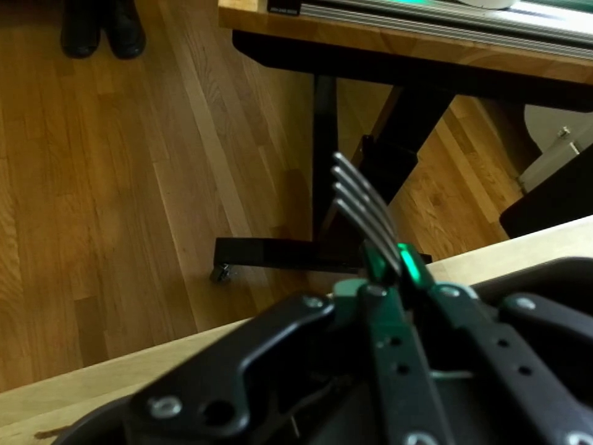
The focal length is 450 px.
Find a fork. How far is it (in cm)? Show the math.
Position in the image: (363, 199)
Edge pixels: (355, 225), (382, 200)
Size in pixels = sqrt((382 - 355)^2 + (225 - 200)^2) = 37 px
True size ≈ 1.3 cm
Depth = focal length * true size / size in pixels = 450 * 1.3 / 37 = 15.8 cm
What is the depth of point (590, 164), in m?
1.261
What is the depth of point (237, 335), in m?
0.106
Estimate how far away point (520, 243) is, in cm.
42.9
